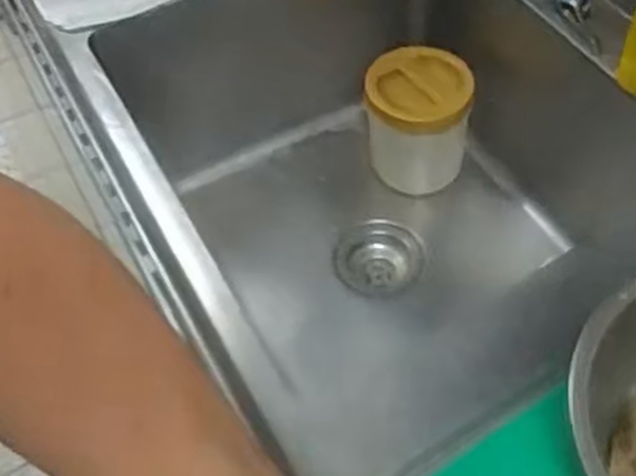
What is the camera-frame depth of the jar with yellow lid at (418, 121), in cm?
114.7
